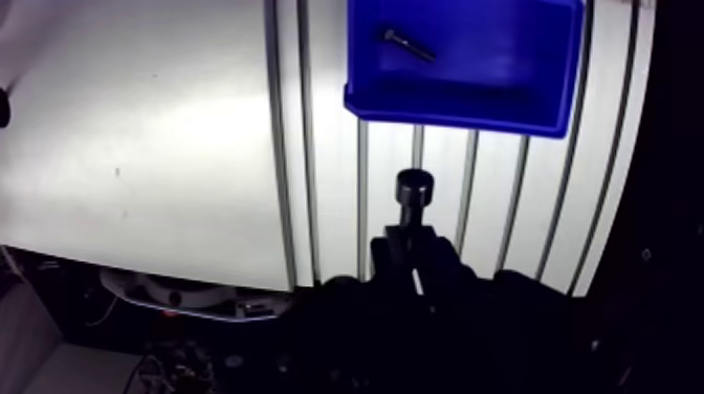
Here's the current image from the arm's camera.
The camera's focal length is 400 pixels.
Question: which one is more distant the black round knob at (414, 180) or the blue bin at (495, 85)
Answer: The blue bin

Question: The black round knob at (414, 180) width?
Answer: About 1.4 centimeters

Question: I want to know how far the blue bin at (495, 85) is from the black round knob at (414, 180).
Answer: About 21.1 centimeters

